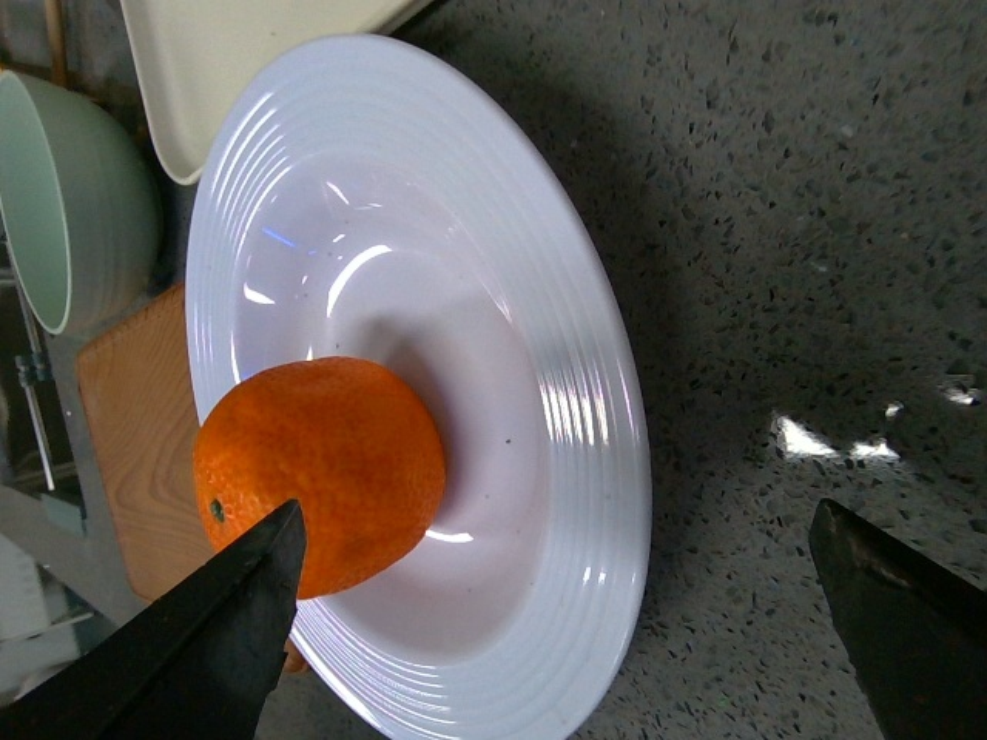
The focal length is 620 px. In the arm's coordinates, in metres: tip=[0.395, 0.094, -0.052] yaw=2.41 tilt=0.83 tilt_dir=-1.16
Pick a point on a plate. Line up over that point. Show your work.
Plate: pixel (594, 387)
Going straight down, the gripper lands at: (644, 469)
Gap right in the picture ≈ -0.013 m
Gap up in the picture ≈ 0.014 m
Picture right, in the arm's axes = (cos(yaw), sin(yaw)) = (cos(2.41), sin(2.41)) = (-0.744, 0.668)
Picture up, in the arm's axes = (-sin(yaw), cos(yaw)) = (-0.668, -0.744)
Move = gap right × picture right + gap up × picture up = -0.013 × (-0.744, 0.668) + 0.014 × (-0.668, -0.744) = (0.000, -0.019) m
New position = tip + move = (0.395, 0.094) + (0.000, -0.019) = (0.395, 0.075) m
Distance to move = √(0.000² + (-0.019)²) = 0.019 m
Lined up before moving (within 0.02 m)? 0.019 < 0.02, so yes
